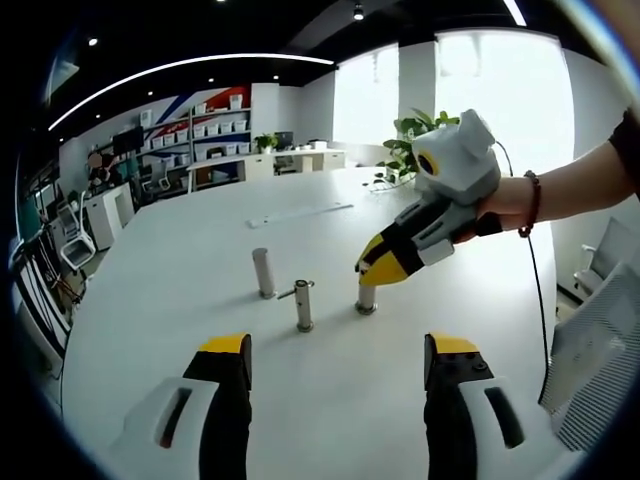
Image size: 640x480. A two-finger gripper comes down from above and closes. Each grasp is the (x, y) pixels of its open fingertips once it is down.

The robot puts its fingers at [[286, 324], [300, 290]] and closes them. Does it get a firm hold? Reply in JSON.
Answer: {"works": true}

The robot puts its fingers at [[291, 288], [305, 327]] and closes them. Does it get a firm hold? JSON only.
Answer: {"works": true}

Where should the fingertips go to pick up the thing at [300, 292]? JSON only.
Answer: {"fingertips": [[261, 301], [330, 309]]}

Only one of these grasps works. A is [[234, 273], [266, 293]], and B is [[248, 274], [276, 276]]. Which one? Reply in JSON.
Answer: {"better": "B", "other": "slips"}

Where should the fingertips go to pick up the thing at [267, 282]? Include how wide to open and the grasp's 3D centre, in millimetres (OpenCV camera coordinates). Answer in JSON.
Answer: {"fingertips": [[248, 264], [281, 282]], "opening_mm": 63, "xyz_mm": [-85, 37, 251]}

